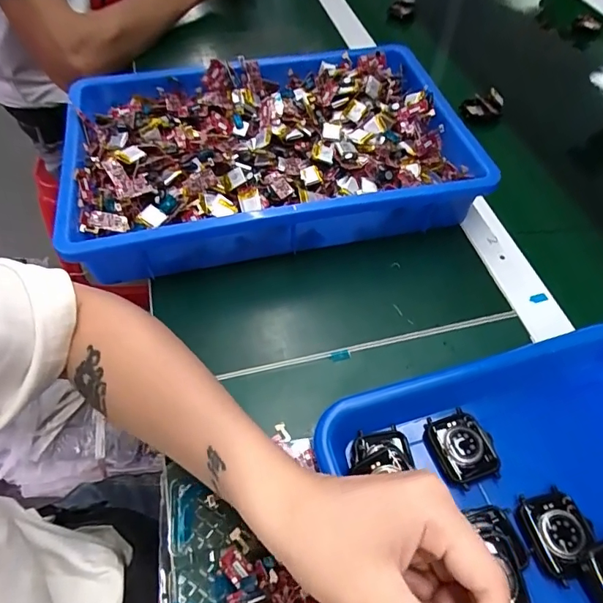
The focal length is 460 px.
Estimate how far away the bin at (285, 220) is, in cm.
45.6
